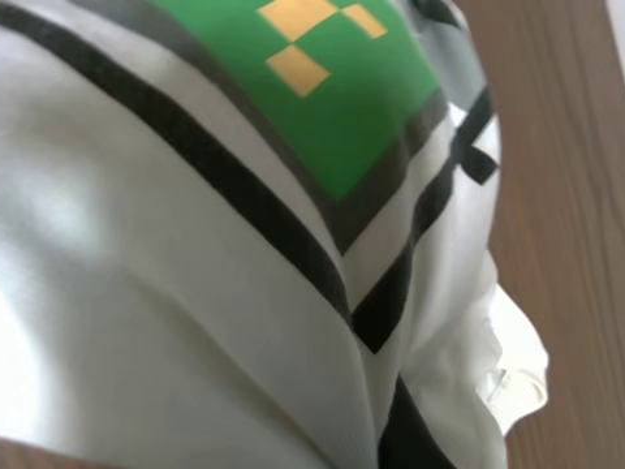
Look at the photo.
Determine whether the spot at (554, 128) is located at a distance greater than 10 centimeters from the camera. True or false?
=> true
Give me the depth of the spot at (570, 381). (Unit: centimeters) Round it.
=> About 27 centimeters from the camera.
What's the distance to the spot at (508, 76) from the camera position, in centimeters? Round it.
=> Approximately 27 centimeters.
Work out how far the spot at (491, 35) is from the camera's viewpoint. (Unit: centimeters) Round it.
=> It's about 26 centimeters away.
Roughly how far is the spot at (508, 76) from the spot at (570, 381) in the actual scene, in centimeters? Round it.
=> Approximately 21 centimeters.
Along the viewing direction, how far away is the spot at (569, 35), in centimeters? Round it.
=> I'd say 32 centimeters.
